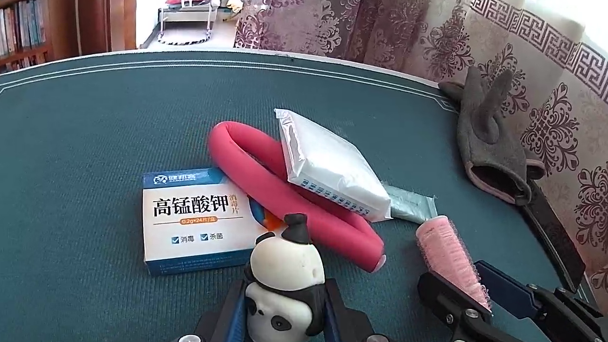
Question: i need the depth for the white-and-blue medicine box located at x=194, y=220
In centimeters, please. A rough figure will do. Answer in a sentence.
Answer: It's roughly 13 cm from the lens.

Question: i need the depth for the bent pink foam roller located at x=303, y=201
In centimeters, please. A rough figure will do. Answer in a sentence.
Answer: It's roughly 14 cm from the lens.

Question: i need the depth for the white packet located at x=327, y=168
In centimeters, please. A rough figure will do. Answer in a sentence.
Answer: It's roughly 12 cm from the lens.

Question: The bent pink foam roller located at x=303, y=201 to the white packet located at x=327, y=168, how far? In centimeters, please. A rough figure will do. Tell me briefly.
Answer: Best guess: 2 cm.

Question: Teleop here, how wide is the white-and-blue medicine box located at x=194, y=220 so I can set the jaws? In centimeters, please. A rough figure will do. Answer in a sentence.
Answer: It measures about 6 cm.

